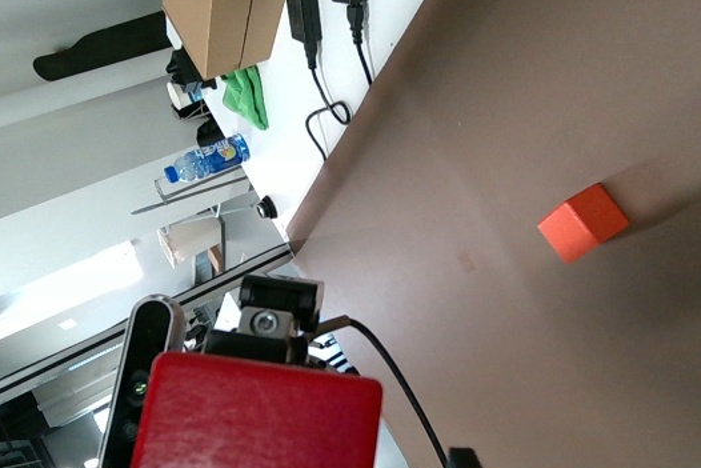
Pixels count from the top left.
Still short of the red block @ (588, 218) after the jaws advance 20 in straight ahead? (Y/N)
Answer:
N.
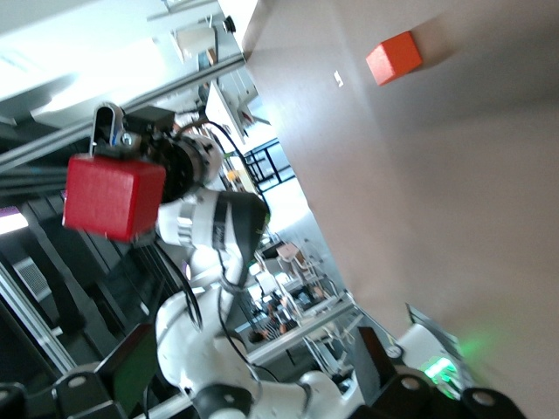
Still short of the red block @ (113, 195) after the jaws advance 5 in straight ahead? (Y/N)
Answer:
N.
